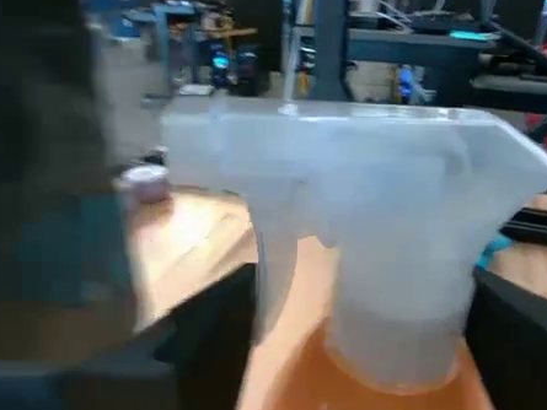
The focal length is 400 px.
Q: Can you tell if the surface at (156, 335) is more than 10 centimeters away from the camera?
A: no
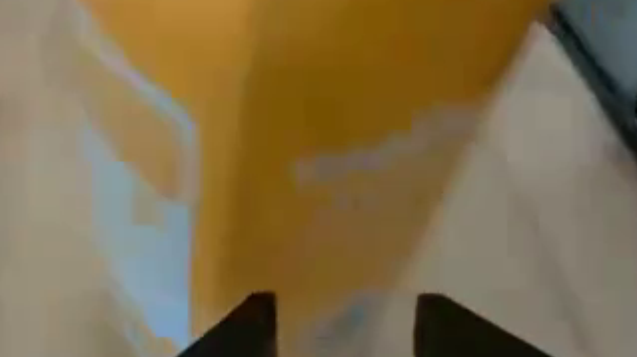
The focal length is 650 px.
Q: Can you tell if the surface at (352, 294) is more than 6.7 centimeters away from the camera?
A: yes
